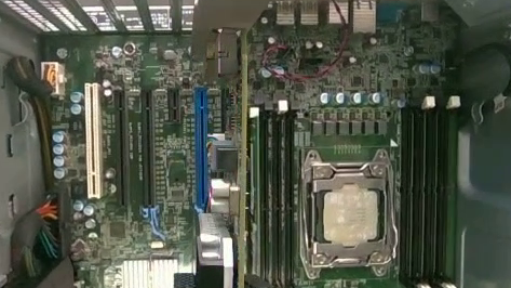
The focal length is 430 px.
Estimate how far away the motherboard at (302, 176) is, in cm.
33.9
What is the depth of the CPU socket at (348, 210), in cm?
34.3
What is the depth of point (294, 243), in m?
0.336
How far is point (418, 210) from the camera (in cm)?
33.7
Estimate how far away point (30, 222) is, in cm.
27.2
